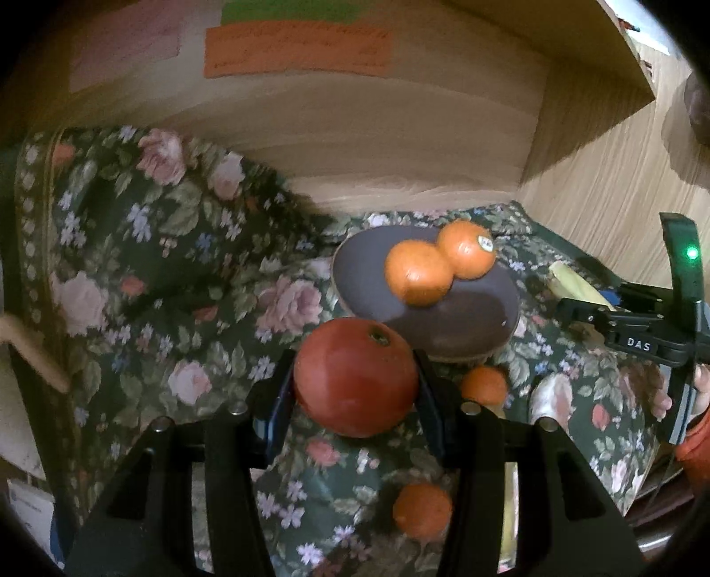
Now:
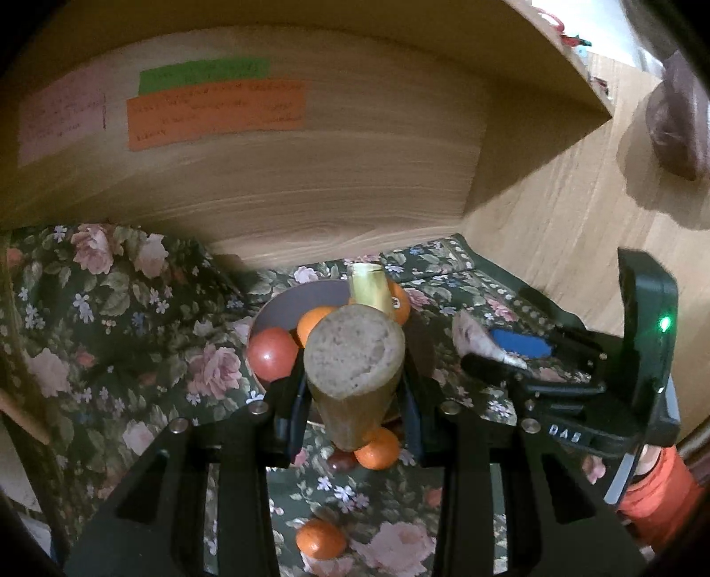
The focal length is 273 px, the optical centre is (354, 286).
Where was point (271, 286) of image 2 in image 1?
[346, 228]
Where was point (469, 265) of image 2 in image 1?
[528, 230]
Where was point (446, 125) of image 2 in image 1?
[509, 93]
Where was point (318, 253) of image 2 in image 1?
[390, 203]
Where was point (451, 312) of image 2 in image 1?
[519, 267]
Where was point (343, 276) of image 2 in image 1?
[419, 224]
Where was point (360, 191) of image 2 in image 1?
[433, 144]
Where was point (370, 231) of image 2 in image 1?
[439, 186]
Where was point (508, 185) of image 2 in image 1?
[565, 155]
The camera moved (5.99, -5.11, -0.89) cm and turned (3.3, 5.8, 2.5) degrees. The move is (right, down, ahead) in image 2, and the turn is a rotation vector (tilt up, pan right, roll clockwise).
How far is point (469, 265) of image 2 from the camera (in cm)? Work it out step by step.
In image 1: (528, 230)
Lens distortion: too large to triangulate
Estimated depth ≈ 44.7 cm
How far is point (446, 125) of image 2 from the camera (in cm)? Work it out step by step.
In image 1: (509, 93)
Lens distortion: too large to triangulate
Estimated depth ≈ 34.9 cm
